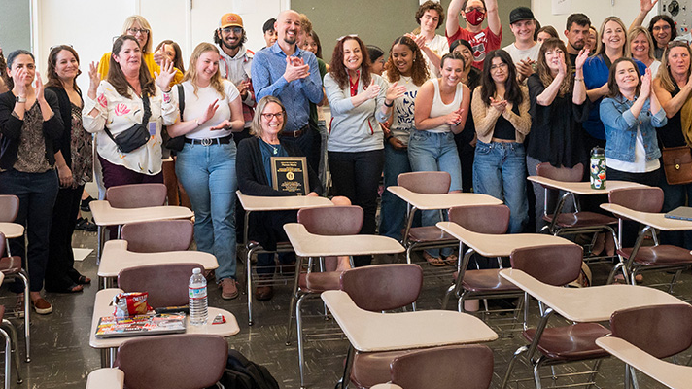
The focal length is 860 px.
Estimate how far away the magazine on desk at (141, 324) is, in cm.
315.6
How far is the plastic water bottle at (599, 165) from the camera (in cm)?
571.5
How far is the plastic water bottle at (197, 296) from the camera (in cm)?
325.8
